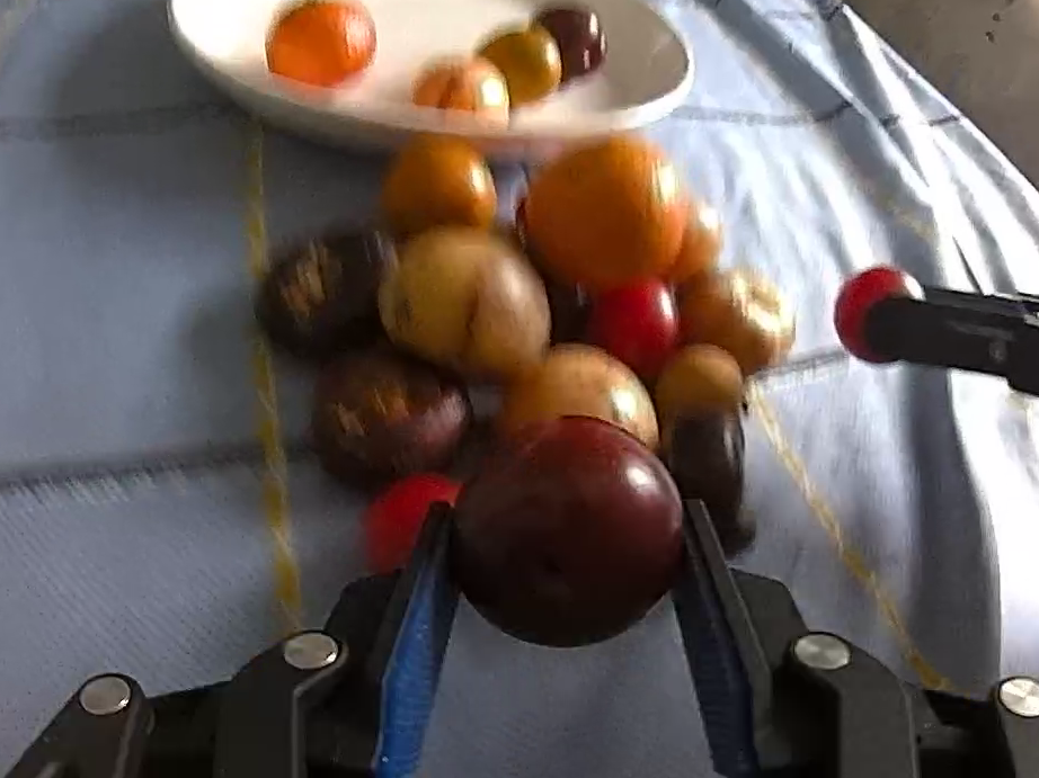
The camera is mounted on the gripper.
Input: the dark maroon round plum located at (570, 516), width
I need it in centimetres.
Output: around 3.8 cm
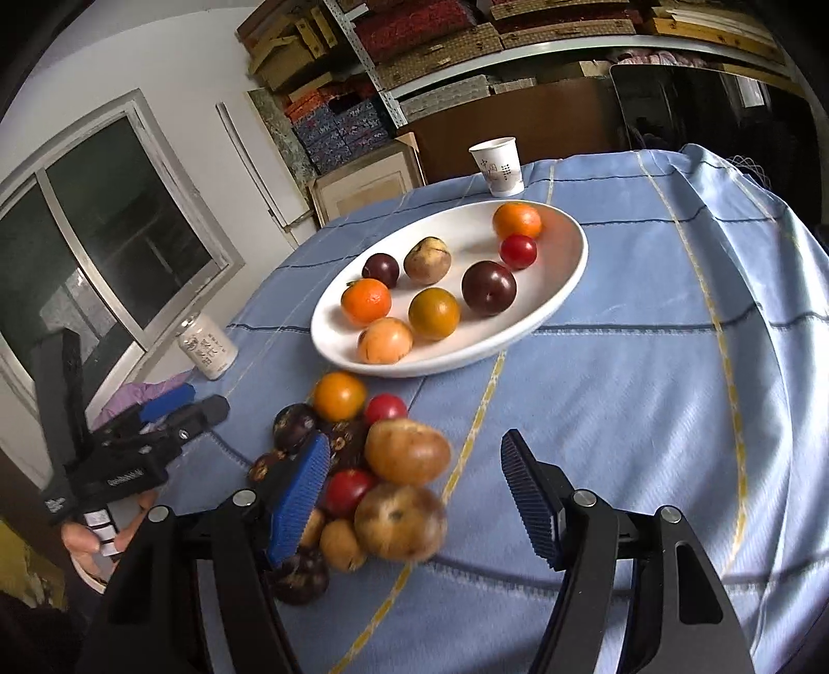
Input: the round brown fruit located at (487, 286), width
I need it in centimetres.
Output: around 3.9 cm
